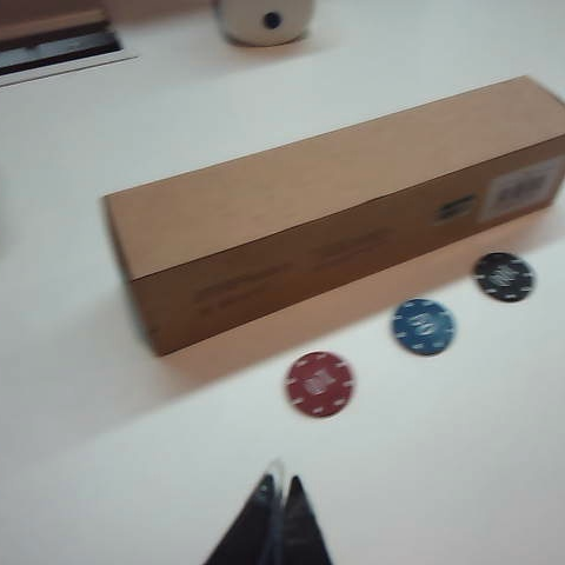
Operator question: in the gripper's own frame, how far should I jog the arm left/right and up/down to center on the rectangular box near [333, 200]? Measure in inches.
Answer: right by 0.3, down by 0.9
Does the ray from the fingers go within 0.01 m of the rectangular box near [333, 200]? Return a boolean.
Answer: false
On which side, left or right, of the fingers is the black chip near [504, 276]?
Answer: right
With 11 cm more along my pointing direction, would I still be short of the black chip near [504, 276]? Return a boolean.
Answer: true
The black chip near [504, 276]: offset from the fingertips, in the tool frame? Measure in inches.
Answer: right by 4.7, down by 3.4, forward by 9.6
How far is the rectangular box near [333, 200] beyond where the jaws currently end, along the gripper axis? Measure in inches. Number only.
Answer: 8.3
